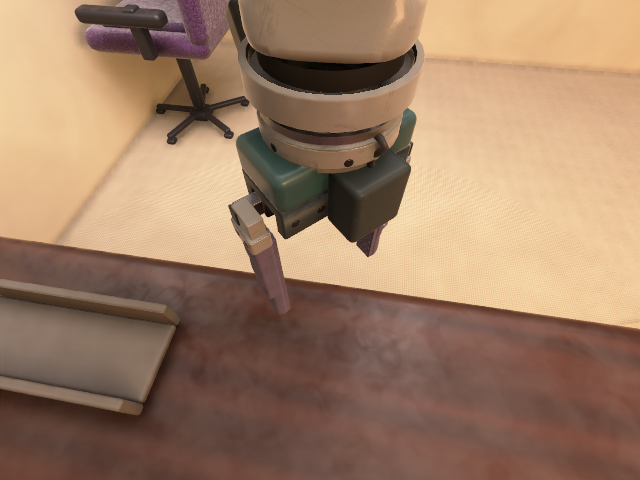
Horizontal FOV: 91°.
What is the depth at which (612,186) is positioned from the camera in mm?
1526

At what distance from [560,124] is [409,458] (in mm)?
2167

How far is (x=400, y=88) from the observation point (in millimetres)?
104

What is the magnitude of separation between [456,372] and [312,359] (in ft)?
0.504

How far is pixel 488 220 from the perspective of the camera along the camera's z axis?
141.2 centimetres

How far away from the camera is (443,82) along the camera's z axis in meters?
2.043

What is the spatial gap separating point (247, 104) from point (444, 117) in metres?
1.170

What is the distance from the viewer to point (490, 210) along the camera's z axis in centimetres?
144.4

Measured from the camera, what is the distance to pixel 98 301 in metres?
0.328

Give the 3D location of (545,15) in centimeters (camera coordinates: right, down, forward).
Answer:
(138.0, -137.3, 191.6)

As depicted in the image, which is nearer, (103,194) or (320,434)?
(320,434)

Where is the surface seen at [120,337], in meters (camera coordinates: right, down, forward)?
(-0.216, 0.105, 0.339)

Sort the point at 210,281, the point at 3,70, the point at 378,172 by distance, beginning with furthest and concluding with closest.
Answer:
the point at 3,70
the point at 210,281
the point at 378,172

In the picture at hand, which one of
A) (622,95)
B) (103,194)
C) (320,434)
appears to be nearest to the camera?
(320,434)

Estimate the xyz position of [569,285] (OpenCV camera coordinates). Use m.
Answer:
(0.981, 0.179, 1.232)

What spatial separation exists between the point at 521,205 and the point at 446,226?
0.396m

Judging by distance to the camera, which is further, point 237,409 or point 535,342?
point 535,342

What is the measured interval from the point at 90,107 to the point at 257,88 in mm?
1757

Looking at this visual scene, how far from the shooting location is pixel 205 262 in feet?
4.244

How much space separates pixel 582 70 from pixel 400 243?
200.2 centimetres

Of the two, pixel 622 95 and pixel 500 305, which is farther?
pixel 622 95

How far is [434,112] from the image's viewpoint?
1.862 metres

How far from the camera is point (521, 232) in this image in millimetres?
1374
